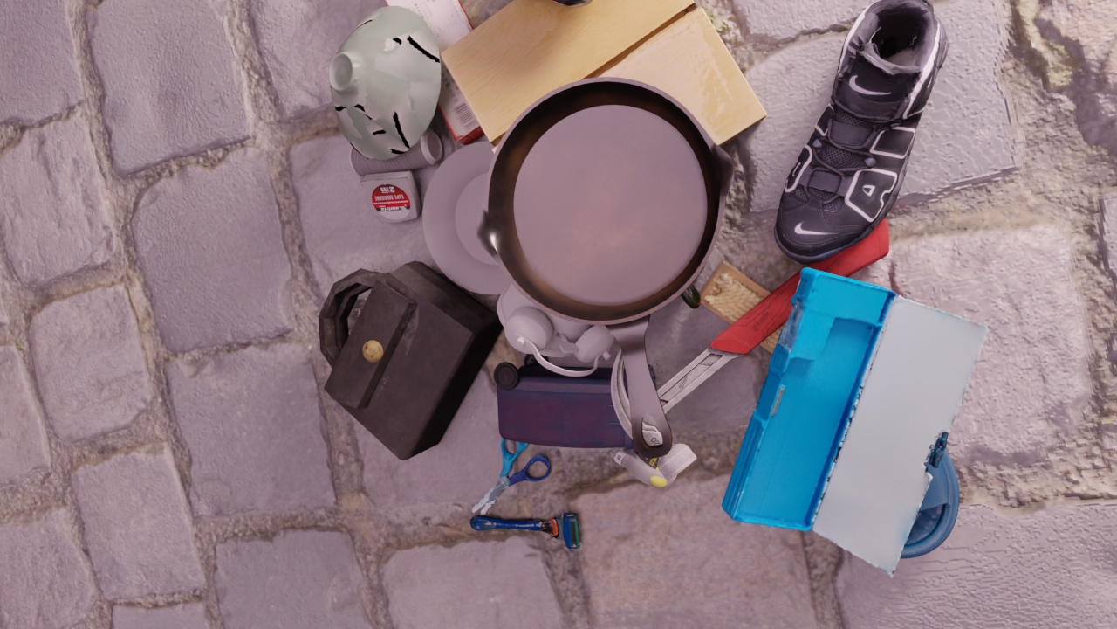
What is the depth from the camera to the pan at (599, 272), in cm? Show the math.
Edges: (663, 93), (610, 431)
True size across the line of sight ≈ 32.5 cm
Size in the image = sqrt((663 - 610)^2 + (431 - 93)^2) = 342 px
Focal length ≈ 800 px
Distance from the camera = focal length * true size / size in the image = 800 * 32.5 / 342 = 76.0 cm
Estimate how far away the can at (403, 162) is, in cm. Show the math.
Edges: (353, 167), (442, 143)
True size across the line of sight ≈ 10.9 cm
Size in the image = sqrt((442 - 353)^2 + (167 - 143)^2) = 92 px
Distance from the camera = focal length * true size / size in the image = 800 * 10.9 / 92 = 94.8 cm
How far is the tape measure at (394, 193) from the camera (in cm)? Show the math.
Edges: (366, 195), (419, 195)
True size across the line of sight ≈ 6.2 cm
Size in the image = 419 - 366 = 53 px
Distance from the camera = focal length * true size / size in the image = 800 * 6.2 / 53 = 93.6 cm
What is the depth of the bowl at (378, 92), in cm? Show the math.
Edges: (384, 6), (384, 160)
True size across the line of sight ≈ 16.8 cm
Size in the image = 160 - 6 = 154 px
Distance from the camera = focal length * true size / size in the image = 800 * 16.8 / 154 = 87.3 cm
